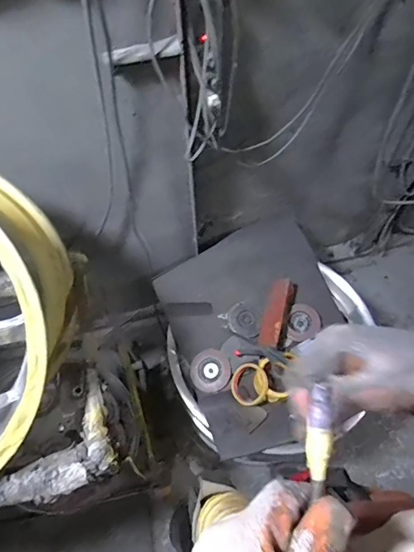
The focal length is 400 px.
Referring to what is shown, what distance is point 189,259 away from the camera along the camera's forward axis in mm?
1041

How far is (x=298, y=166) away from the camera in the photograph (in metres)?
1.00

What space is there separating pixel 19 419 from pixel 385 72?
0.88 meters

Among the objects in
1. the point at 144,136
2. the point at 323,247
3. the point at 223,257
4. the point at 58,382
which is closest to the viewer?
the point at 144,136

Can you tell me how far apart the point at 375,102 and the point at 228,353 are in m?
0.63

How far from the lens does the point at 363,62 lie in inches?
30.96

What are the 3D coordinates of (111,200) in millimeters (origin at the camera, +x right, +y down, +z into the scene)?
(-197, -157, 817)

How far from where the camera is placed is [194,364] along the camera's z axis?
0.88 meters

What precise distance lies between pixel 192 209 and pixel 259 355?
36.6 cm

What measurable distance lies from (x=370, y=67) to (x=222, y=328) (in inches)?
24.74

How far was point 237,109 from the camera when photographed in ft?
2.75

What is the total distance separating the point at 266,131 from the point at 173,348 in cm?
52.6

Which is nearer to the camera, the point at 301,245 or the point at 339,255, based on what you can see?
the point at 301,245

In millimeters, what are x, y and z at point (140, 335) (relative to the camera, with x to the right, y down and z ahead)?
(-228, 201, 1347)

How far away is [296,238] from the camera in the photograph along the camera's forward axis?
102.6 centimetres

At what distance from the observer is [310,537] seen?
21.1 cm

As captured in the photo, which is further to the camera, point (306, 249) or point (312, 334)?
point (306, 249)

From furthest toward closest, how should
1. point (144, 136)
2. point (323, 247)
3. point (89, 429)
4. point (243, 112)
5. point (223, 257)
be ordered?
point (323, 247), point (223, 257), point (243, 112), point (144, 136), point (89, 429)

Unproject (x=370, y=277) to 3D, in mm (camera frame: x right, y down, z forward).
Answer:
(589, 6, 1423)

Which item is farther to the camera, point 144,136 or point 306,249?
point 306,249

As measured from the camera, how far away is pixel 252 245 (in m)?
1.05

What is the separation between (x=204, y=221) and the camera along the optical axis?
1090 millimetres

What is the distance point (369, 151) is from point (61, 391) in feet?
3.08
